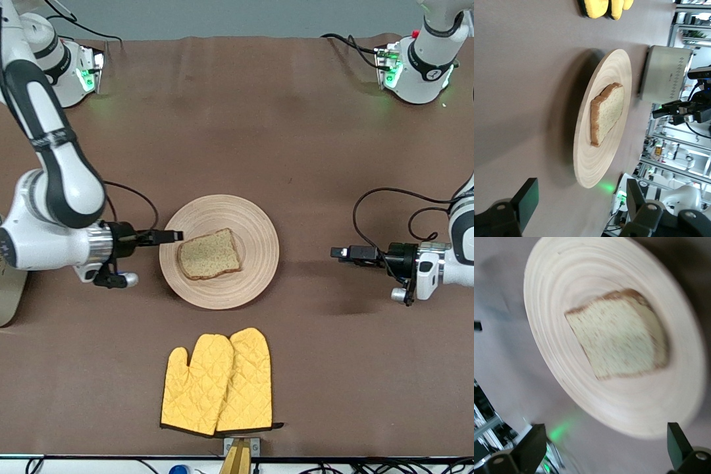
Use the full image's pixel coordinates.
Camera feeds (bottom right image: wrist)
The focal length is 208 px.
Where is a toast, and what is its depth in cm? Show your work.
Location: (619, 334)
Edges: (602, 296), (638, 375)
Size in the image = √((638 - 602)² + (375 - 296)²) = 87 px
Physical size ≈ 11.0 cm
Depth = focal length × physical size / size in the image = 208 × 11.0 / 87 = 26.3 cm
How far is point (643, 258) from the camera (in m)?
0.19
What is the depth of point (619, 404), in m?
0.34
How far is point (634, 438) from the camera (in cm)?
40.8
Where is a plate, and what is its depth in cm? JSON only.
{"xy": [571, 270], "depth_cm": 26.5}
